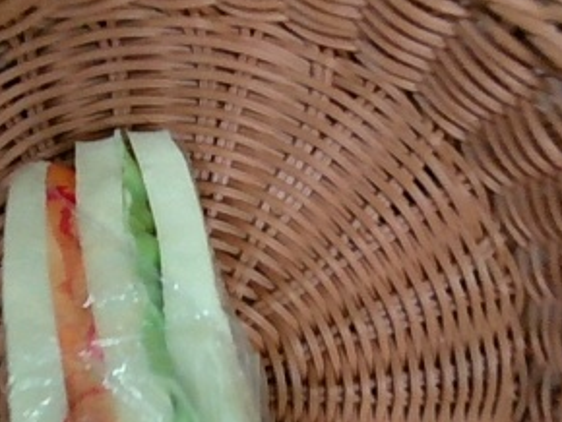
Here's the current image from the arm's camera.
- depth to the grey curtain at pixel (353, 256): not found
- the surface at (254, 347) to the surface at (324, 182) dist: 5 cm
